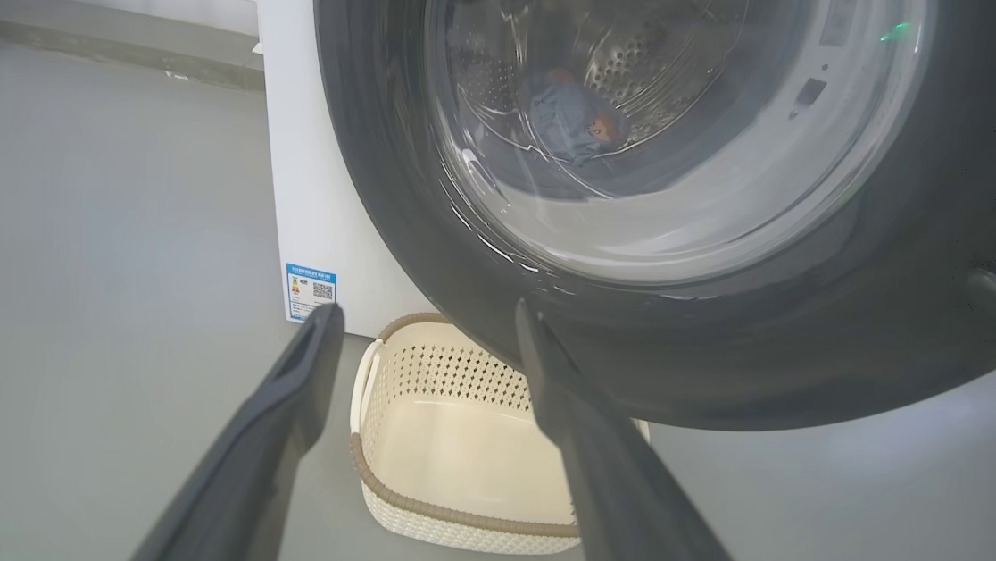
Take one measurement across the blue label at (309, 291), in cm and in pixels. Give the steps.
Real span ~ 6.6 cm
Edge pixels: (287, 291), (336, 291)
Apparent span = 336 - 287 = 49 px
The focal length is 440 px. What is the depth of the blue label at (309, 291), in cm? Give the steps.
Depth = focal length * real span / apparent span = 440 * 6.6 / 49 = 59.3 cm
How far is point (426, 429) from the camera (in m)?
0.536
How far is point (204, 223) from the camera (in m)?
0.708
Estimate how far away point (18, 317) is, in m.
0.536
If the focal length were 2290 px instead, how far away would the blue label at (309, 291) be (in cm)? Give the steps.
Depth = focal length * real span / apparent span = 2290 * 6.6 / 49 = 308.4 cm
